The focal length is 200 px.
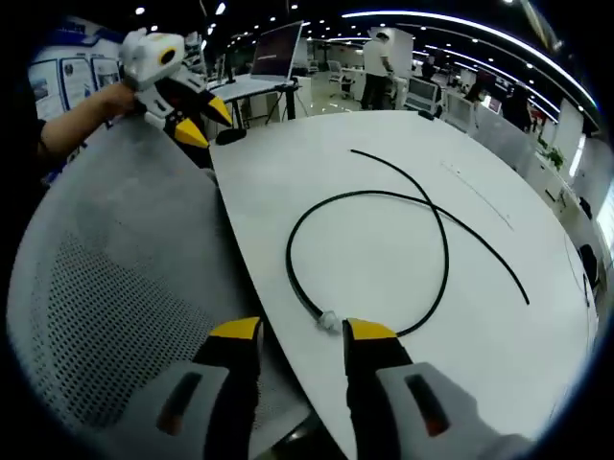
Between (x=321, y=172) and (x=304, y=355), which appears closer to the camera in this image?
(x=304, y=355)

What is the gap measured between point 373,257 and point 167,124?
321mm

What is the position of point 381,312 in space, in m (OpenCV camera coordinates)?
(0.089, 0.098, 0.223)

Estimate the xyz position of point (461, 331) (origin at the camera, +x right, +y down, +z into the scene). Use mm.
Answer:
(210, 135, 194)

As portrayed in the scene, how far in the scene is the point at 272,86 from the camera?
51.6 cm

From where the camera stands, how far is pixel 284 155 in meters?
0.463

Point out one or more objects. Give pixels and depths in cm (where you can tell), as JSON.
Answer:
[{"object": "white table", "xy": [384, 273], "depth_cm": 25.9}, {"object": "black cable", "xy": [370, 193]}, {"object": "little white cable gland", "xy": [330, 321]}]

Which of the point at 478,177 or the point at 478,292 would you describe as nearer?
the point at 478,292

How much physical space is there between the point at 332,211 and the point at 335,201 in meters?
0.026

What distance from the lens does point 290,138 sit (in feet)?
1.745

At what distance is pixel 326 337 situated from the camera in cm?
20.6

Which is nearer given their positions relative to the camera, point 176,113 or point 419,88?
point 176,113

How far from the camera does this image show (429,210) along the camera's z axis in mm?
342

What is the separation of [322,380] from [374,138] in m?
0.609

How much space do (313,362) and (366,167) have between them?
1.305 feet

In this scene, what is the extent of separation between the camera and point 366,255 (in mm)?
278

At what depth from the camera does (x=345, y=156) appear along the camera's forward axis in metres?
0.460

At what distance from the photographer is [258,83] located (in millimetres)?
561
